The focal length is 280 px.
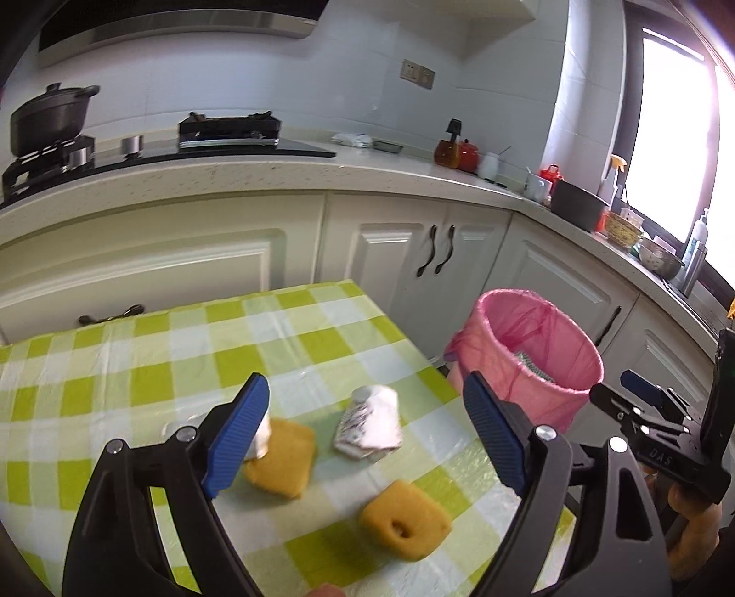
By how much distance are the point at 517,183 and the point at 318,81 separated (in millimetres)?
791

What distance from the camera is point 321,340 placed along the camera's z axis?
0.367m

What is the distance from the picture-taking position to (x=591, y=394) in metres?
0.164

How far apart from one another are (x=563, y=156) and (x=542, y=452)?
130.6 centimetres

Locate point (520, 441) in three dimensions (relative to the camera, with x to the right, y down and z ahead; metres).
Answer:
(0.049, 0.044, 0.072)

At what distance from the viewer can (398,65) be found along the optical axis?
0.813 meters

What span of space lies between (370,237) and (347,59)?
2.491 feet

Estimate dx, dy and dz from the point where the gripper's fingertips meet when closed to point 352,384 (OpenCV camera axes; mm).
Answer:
(-15, 59, 187)

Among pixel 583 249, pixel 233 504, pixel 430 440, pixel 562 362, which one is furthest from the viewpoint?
pixel 583 249

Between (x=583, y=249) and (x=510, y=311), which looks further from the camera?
(x=583, y=249)

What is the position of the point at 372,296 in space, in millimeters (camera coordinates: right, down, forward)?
(13, -13, 617)

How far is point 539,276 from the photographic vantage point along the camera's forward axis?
2.315 feet

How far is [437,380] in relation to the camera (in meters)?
0.346

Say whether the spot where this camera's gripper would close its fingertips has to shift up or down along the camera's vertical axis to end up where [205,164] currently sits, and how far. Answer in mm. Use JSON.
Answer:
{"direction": "up", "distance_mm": 200}

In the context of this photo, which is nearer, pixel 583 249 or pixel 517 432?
pixel 517 432

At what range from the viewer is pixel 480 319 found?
350mm

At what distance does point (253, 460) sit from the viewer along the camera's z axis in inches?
7.40

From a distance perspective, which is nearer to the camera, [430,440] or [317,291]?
[430,440]

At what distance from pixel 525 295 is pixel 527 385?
22.4 cm

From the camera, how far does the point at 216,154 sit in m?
0.313

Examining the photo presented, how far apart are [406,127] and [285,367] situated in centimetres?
109.6

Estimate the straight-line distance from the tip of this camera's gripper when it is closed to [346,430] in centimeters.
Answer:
11.1

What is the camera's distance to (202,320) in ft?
1.126

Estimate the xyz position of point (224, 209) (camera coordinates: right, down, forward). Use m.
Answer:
(-0.193, -0.127, 0.339)

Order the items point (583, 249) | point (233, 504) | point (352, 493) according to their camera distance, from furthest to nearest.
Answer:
1. point (583, 249)
2. point (352, 493)
3. point (233, 504)

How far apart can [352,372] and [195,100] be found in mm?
879

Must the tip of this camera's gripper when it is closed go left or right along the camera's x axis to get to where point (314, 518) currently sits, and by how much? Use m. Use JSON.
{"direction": "left", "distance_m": 0.042}
